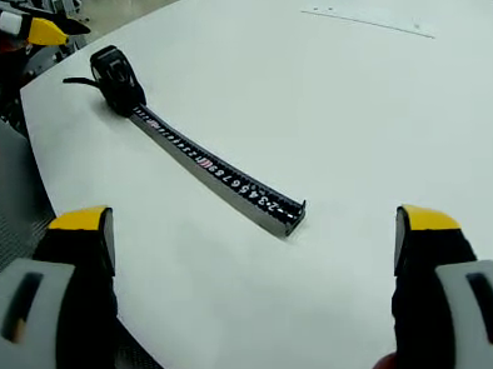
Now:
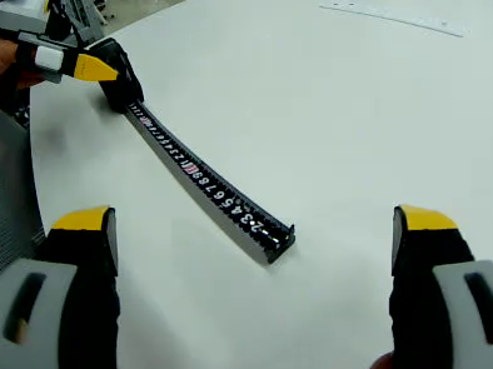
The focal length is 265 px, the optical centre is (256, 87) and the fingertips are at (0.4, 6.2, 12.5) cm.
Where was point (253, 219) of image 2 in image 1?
[268, 200]
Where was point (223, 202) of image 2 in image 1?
[240, 188]
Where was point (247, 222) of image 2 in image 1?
[263, 203]
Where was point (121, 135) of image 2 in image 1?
[130, 137]
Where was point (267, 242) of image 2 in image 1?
[283, 217]
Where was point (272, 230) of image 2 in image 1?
[286, 207]
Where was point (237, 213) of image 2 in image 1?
[254, 197]
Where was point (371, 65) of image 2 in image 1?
[354, 66]
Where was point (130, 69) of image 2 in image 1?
[133, 75]
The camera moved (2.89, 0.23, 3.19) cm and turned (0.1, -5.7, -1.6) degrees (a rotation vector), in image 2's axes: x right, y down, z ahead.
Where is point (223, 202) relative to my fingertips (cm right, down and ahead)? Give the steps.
Match in image 1: (240, 188)
Lens distortion: small
With the camera's turn undone = (240, 188) rotated by (-0.1, 5.7, 1.6) degrees = (264, 188)
Disparity in x = 264 - 223 = 41 px
Pixels from centre = 264 - 256 = 8 px
Depth = (focal length · move right - pixels from centre · move ahead) / disparity = (265 · 2.89 - 8 · 3.19) / 41 = (765.85 - 25.52) / 41 = 740.33 / 41 = 18.1 cm
Right of the camera ≈ -2.4 cm
Down from the camera ≈ 8.4 cm
Offset = (right, down, depth) - fingertips = (-2.4, 8.4, 18.1) - (0.4, 6.2, 12.5) = (-2.8, 2.2, 5.6) cm
Would closing now pinch that exact spot? no
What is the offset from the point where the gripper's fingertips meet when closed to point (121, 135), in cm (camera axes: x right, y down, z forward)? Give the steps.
Match in image 1: (130, 137)
Lens distortion: noticeable, but triangulation still works here
With the camera's turn undone = (130, 137) rotated by (-0.1, 5.7, 1.6) degrees = (160, 132)
Disparity in x = 160 - 121 = 39 px
Pixels from centre = 160 - 256 = -96 px
Depth = (focal length · move right - pixels from centre · move ahead) / disparity = (265 · 2.89 - (-96) · 3.19) / 39 = (765.85 - (-306.24)) / 39 = 1072.09 / 39 = 27.5 cm
Right of the camera ≈ -15.6 cm
Down from the camera ≈ 5.6 cm
Offset = (right, down, depth) - fingertips = (-15.6, 5.6, 27.5) - (0.4, 6.2, 12.5) = (-16.0, -0.6, 15.0) cm
Would closing now pinch that exact spot? no
